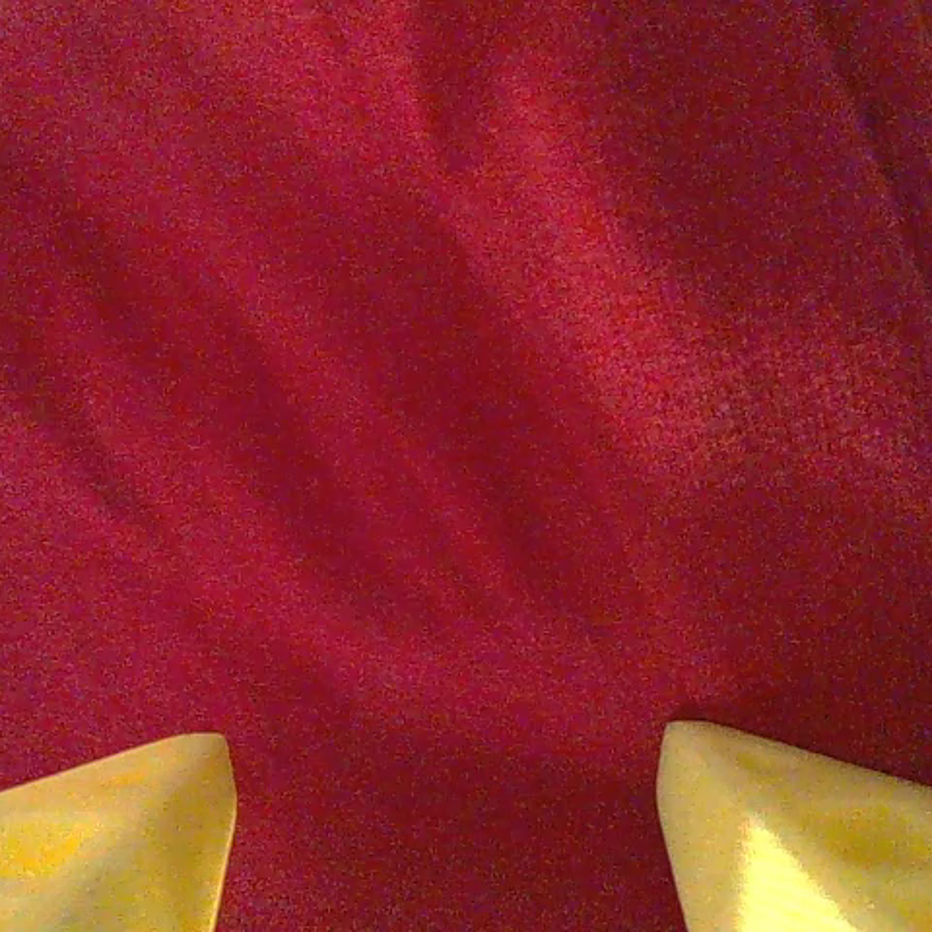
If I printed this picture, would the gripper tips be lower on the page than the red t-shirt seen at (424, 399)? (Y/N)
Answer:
Y
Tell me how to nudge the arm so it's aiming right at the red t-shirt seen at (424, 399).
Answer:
left 0.3 cm and up 3.7 cm
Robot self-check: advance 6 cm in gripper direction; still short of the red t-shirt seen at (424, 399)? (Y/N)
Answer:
N
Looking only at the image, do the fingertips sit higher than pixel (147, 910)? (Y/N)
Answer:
Y
